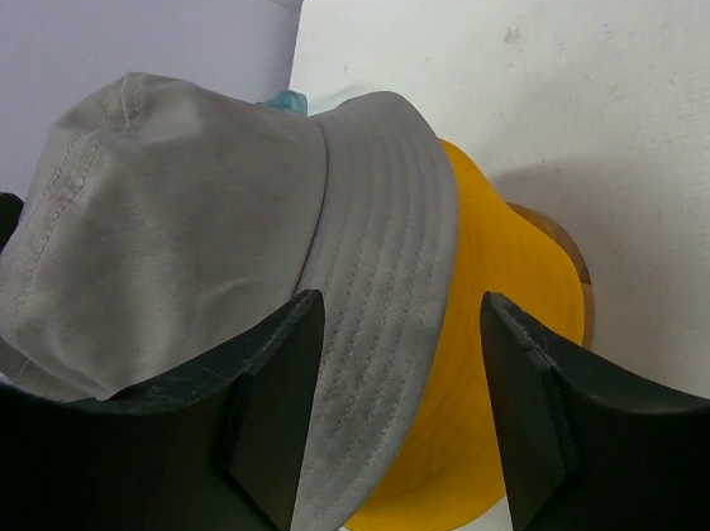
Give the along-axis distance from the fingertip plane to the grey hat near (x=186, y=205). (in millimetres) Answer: 32 mm
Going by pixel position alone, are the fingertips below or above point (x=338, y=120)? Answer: below
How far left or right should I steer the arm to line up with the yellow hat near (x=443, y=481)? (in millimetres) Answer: right by 20 mm
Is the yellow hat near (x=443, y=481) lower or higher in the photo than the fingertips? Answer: lower
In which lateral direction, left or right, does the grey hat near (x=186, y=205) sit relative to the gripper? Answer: left
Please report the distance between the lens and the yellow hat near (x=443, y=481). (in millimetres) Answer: 210 mm
